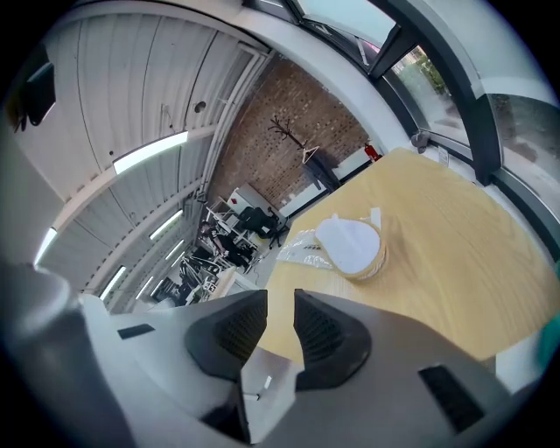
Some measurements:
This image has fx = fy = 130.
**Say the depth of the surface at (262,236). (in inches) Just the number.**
107.0

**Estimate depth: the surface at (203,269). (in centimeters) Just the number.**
116.0

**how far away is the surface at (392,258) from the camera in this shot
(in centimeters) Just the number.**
17.6

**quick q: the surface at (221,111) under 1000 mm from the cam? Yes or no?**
no

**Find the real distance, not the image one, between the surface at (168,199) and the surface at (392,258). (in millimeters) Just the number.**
4427

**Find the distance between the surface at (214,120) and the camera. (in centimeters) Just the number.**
230.1

